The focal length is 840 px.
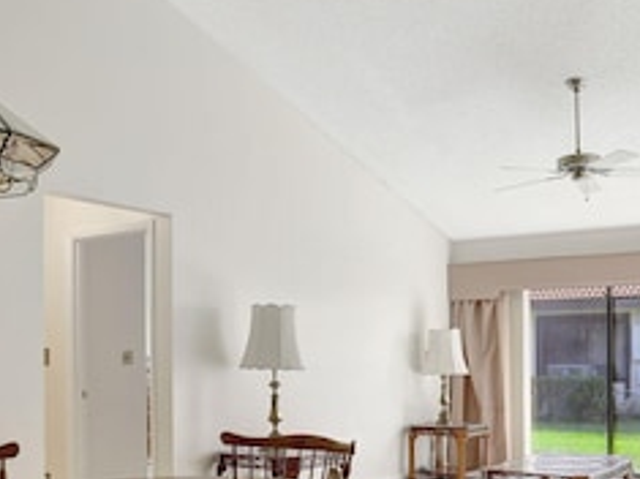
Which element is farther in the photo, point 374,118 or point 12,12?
point 374,118

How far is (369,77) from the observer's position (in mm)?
5633

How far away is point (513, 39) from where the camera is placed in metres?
4.94

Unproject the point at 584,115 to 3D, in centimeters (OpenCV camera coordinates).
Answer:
(170, -77, 565)

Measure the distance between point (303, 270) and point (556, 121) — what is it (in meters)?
2.02

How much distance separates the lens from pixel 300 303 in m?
6.18

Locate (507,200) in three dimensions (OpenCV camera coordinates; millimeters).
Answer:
(1596, -300, 7315)

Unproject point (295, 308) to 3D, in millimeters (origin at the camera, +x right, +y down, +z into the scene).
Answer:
(-175, 508, 5903)

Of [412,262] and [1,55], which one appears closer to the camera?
[1,55]

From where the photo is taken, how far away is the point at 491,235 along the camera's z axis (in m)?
8.37

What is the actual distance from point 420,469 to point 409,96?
3574mm

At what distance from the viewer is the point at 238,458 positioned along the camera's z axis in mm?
3180

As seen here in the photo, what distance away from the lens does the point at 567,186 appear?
6.79m

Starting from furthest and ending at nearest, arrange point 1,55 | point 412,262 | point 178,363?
1. point 412,262
2. point 178,363
3. point 1,55

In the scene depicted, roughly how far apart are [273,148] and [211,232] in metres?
0.94

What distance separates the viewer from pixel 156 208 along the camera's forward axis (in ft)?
16.2

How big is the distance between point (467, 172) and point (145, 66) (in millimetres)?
2918

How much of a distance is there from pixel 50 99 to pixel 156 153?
0.77 metres

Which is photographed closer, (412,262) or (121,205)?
(121,205)

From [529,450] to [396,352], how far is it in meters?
1.97

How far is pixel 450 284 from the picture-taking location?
27.9 ft

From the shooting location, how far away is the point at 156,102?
16.5ft

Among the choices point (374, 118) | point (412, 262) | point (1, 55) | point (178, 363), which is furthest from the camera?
point (412, 262)
